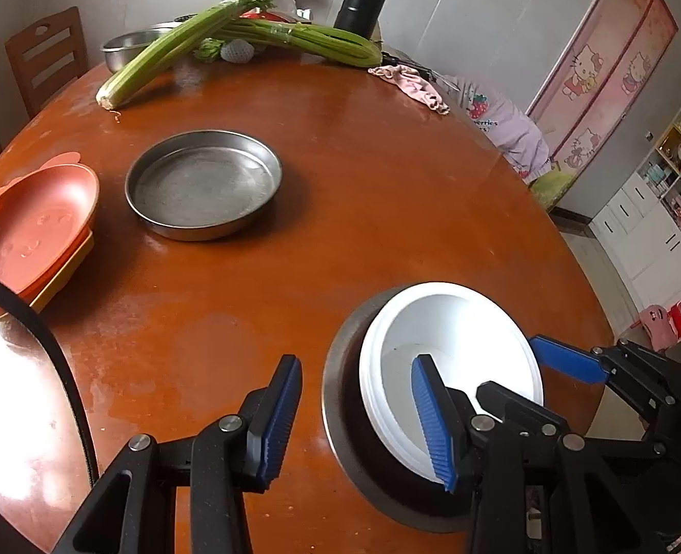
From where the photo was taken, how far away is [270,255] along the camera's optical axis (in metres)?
0.23

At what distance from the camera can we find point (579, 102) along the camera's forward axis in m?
1.25

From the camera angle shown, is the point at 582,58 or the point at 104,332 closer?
the point at 104,332

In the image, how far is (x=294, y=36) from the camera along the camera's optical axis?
476mm

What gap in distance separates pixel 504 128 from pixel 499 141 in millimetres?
66

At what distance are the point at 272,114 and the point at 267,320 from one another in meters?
0.29

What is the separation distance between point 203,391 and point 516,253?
341 mm

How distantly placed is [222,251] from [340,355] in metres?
0.13

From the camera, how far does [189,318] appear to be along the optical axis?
18.4 centimetres

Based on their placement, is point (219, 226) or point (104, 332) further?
point (219, 226)

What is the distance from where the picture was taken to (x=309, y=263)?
0.773 ft

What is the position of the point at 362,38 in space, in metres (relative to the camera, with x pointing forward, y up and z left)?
(0.558, 0.536, -0.041)

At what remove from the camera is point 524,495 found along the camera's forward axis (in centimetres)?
4.7

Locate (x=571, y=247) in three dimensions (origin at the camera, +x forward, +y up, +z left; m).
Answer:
(1.994, 0.244, -1.809)

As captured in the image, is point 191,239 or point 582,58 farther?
point 582,58

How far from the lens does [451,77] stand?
1.01 metres

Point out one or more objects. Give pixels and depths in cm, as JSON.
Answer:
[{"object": "steel pan", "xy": [204, 185], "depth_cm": 25.4}, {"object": "white bowl", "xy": [450, 359], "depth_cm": 17.8}]

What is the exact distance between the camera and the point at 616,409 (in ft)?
3.69
